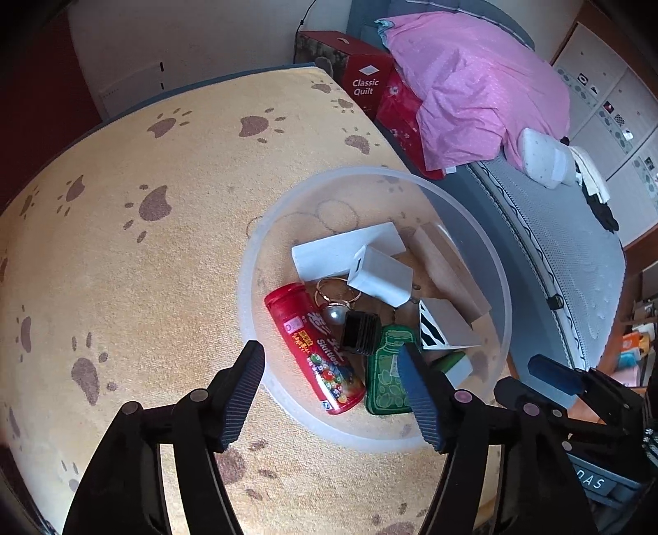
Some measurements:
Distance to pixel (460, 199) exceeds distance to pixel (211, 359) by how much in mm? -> About 792 millimetres.
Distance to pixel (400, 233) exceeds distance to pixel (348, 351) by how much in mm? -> About 64 millimetres.
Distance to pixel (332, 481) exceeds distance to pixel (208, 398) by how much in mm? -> About 79 millimetres.
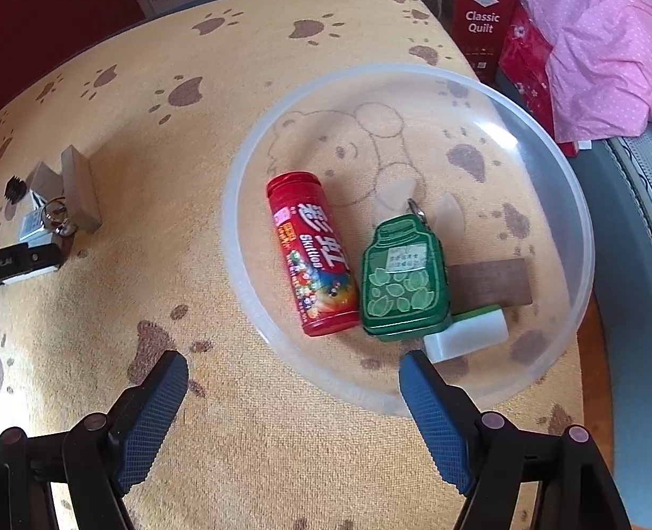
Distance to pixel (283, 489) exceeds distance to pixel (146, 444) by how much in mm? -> About 82 millimetres.
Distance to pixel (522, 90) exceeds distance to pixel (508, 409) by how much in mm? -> About 826 millimetres.
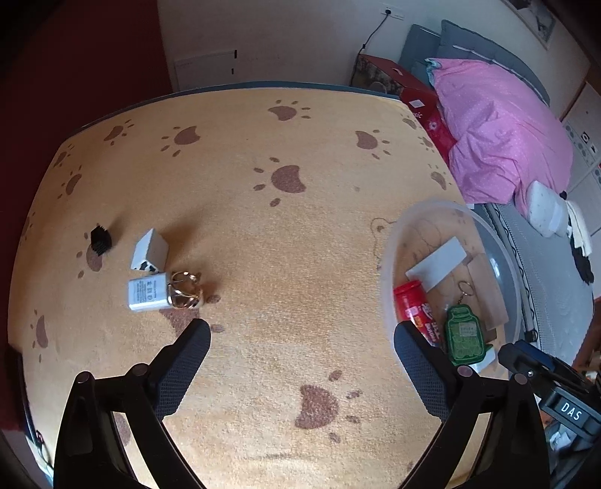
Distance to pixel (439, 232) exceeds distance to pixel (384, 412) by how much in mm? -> About 82 millimetres.
